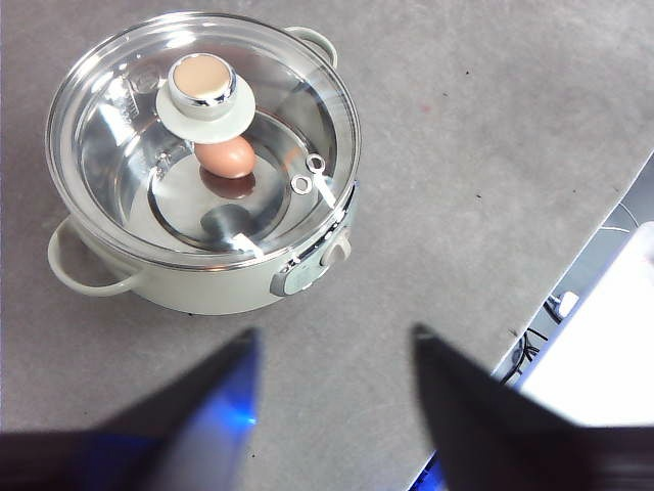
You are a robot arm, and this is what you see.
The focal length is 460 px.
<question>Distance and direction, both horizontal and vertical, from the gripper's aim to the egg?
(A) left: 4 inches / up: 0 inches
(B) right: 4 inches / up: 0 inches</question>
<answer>(A) left: 4 inches / up: 0 inches</answer>
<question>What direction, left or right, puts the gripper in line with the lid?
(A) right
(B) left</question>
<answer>(B) left</answer>
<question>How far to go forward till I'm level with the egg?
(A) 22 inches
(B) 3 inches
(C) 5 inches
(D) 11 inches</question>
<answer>(D) 11 inches</answer>
